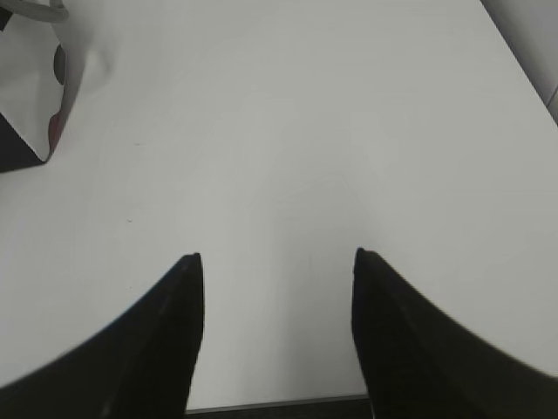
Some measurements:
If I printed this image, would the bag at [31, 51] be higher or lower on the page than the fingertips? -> Higher.
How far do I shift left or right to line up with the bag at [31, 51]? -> Left: 24.2 centimetres.
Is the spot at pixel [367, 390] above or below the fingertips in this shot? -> Below.
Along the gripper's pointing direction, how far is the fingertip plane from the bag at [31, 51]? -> ~36.4 centimetres.
